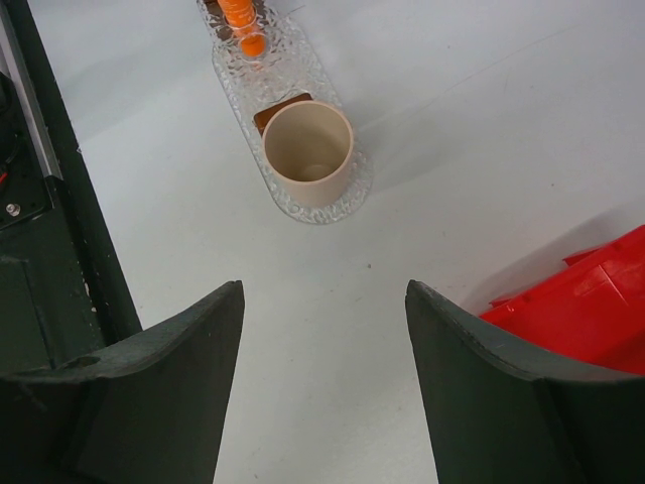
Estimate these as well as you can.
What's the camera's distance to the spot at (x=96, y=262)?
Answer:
Maybe 44.6 cm.
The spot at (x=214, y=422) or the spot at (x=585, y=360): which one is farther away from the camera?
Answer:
The spot at (x=585, y=360) is the farther one.
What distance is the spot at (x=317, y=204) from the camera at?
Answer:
I'd estimate 40.0 cm.
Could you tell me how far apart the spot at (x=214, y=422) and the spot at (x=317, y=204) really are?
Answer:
It's about 30.4 cm.
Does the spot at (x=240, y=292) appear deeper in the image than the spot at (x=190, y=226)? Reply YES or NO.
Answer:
NO
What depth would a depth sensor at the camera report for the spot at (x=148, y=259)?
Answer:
Approximately 43.5 cm.
